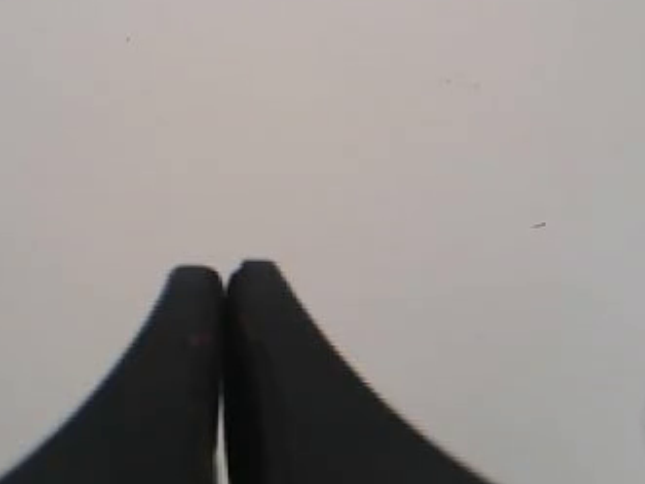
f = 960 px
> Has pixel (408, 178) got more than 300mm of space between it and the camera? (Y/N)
Y
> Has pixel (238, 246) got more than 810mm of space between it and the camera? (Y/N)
N
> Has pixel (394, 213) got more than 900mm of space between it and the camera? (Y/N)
N
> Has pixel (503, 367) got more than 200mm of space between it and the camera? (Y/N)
Y
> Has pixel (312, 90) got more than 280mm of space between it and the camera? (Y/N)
Y
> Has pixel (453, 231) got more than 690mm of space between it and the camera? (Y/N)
N
